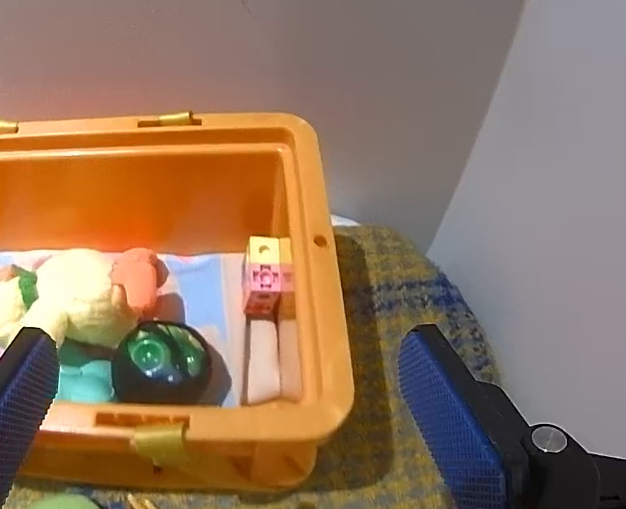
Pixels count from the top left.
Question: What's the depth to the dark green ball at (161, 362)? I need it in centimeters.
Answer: It's about 30.1cm away.

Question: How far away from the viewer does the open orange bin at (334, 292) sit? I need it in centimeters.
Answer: Close to 26.0cm.

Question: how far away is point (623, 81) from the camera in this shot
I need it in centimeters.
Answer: About 25.5cm.

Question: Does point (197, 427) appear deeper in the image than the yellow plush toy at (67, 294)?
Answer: no

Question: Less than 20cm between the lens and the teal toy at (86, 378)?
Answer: no

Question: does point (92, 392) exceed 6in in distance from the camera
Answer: yes

